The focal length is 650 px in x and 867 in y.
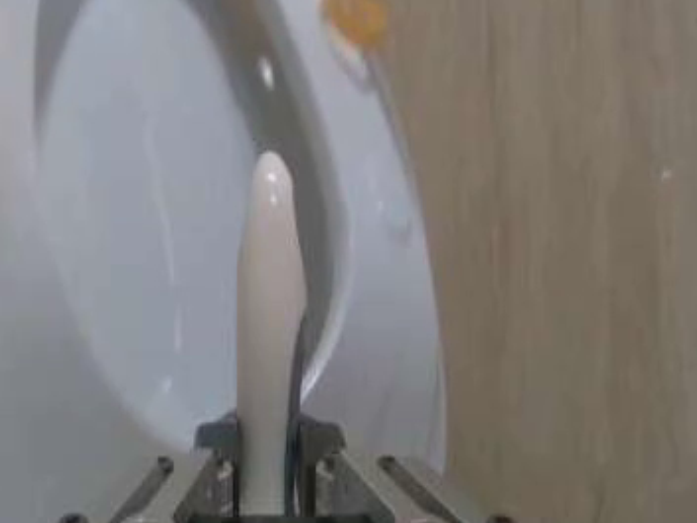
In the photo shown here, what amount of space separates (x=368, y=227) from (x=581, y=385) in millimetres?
390

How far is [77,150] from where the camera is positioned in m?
0.39

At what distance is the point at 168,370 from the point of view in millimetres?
399

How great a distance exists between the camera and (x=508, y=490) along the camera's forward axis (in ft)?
2.53

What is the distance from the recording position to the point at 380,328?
1.377 feet

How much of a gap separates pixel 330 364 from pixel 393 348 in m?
0.06

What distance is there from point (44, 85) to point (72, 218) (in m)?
0.07

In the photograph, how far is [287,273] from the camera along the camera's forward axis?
0.20 meters

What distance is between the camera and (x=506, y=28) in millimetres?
835

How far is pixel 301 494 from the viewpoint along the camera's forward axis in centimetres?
18.3

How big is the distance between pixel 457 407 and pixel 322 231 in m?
0.44

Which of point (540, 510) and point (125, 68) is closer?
point (125, 68)

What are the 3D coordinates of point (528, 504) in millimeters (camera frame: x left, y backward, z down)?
(-193, -755, 200)

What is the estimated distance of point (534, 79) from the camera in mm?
802

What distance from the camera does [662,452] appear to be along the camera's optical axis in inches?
26.45

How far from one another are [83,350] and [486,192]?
2.061ft

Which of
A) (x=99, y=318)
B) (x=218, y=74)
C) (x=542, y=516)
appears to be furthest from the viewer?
(x=542, y=516)

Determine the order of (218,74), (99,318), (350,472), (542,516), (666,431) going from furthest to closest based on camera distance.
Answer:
(542,516) > (666,431) > (218,74) > (99,318) > (350,472)

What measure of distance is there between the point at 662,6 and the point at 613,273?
0.695 ft

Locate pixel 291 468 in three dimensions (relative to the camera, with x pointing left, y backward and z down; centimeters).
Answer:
(1.7, -18.8, 4.5)

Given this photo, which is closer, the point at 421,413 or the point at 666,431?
the point at 421,413

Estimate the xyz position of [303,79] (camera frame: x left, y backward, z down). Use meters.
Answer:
(0.033, -0.455, -0.097)
